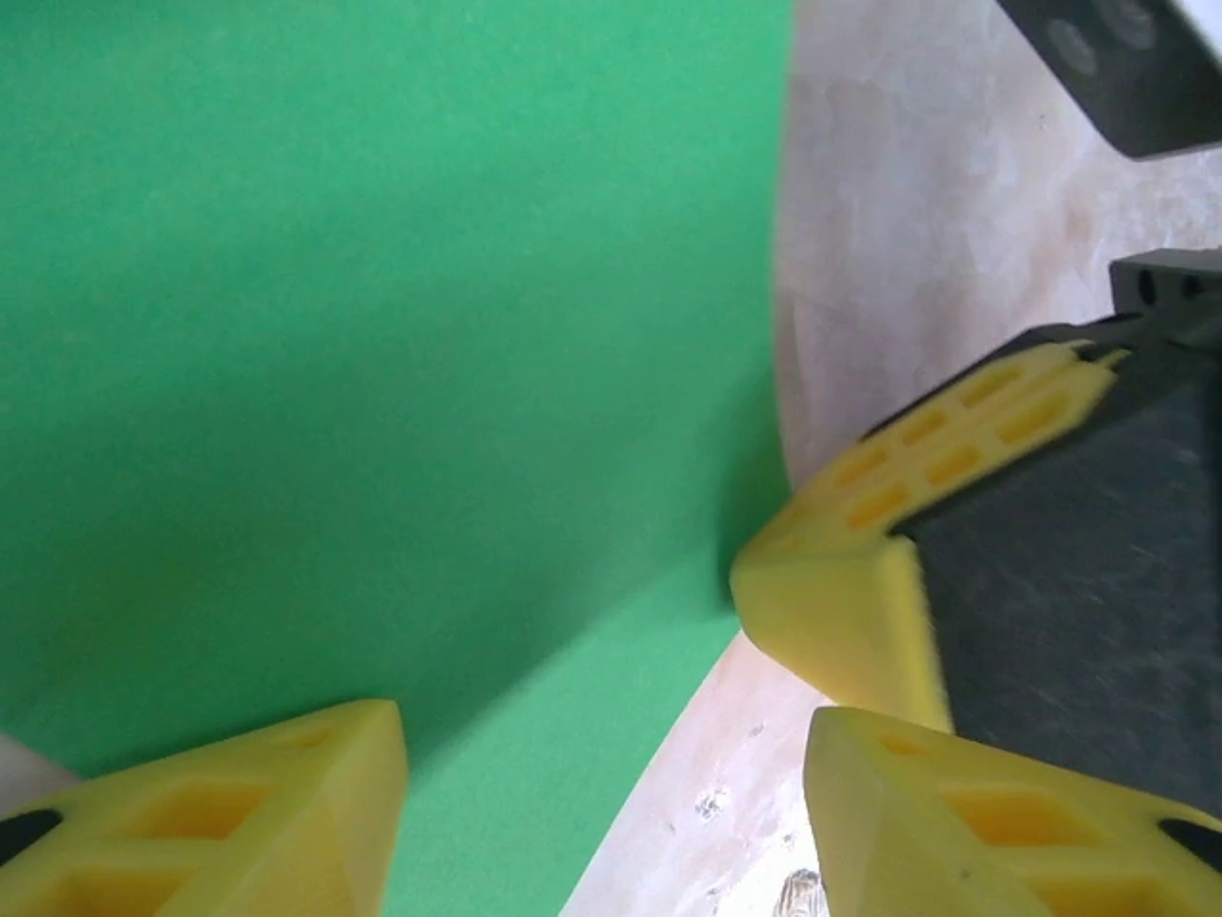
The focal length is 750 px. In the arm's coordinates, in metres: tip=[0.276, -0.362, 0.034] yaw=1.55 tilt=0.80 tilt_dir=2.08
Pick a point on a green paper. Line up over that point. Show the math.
Green paper: at (382, 287)
Where the gripper would land: (516, 694)
Offset right in the picture ≈ -0.019 m
Offset up in the picture ≈ 0.056 m
Picture right, in the arm's axes = (cos(yaw), sin(yaw)) = (cos(1.55), sin(1.55)) = (0.021, 1.000)
Picture up, in the arm's axes = (-sin(yaw), cos(yaw)) = (-1.000, 0.021)
Move = offset right × picture right + offset up × picture up = -0.019 × (0.021, 1.000) + 0.056 × (-1.000, 0.021) = (-0.056, -0.018) m
Target = tip + move = (0.276, -0.362) + (-0.056, -0.018) = (0.220, -0.380) m
Length of the move = √((-0.056)² + (-0.018)²) = 0.059 m
Lined up before the move (within 0.02 m)? 0.059 ≥ 0.02, so no
